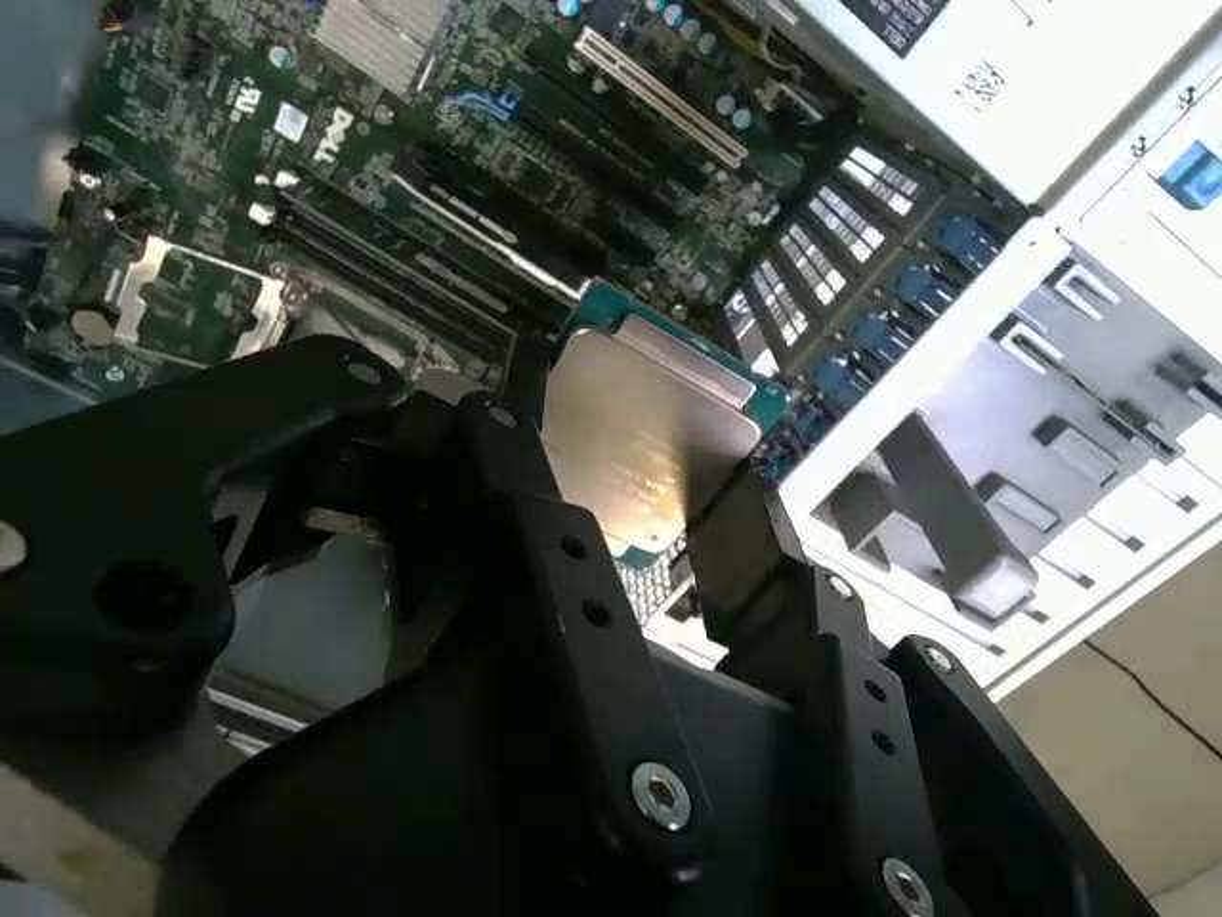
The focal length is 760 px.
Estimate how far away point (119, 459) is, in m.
0.07
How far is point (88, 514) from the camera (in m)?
0.07
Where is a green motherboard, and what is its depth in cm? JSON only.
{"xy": [405, 176], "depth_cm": 28.2}
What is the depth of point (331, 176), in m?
0.34
